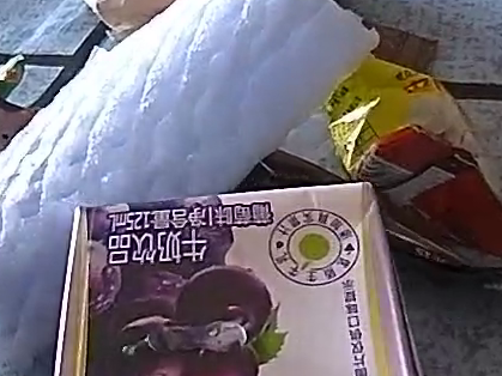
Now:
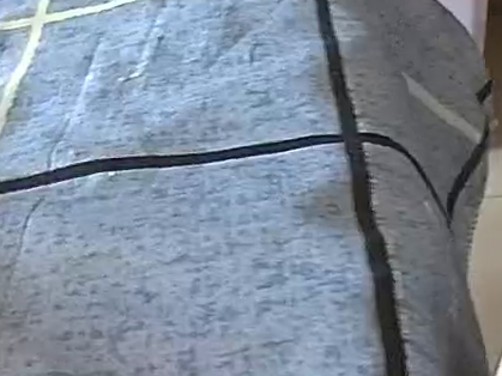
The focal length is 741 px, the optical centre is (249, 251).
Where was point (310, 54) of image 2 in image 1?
out of view
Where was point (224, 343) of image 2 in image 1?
out of view
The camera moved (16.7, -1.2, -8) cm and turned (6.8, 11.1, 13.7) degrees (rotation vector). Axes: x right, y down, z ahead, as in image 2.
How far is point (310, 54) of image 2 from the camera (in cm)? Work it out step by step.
In image 1: out of view, so can't triangulate
Estimated depth ≈ 32.6 cm
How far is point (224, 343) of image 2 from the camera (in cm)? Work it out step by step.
In image 1: out of view, so can't triangulate
Estimated depth ≈ 21.3 cm
